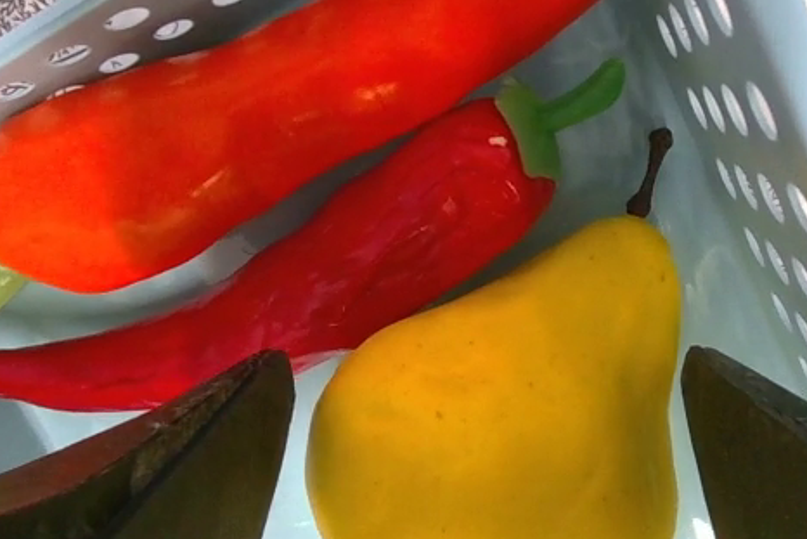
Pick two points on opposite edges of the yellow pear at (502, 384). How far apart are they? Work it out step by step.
Actual size: about 6.5 cm
Edges: (331, 381), (672, 387)
Size in pixels = sqrt((672 - 331)^2 + (387 - 381)^2) = 341 px
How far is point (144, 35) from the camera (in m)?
0.149
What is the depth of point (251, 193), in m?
0.145
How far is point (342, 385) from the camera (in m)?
0.139
